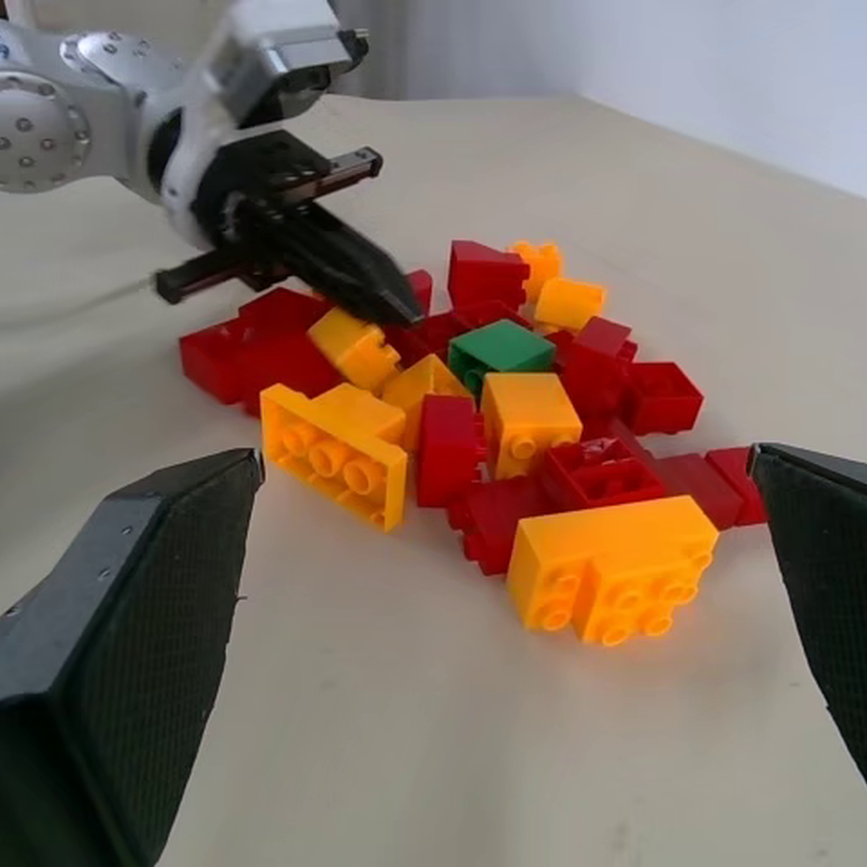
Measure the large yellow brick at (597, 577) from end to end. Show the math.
Real size ≈ 6.5 cm
Opposite edges: (510, 590), (712, 561)
Apparent size = √((712 − 510)² + (590 − 561)²) = 204 px
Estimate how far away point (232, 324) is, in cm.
30.7
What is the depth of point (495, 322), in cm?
33.6
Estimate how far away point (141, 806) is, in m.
0.065
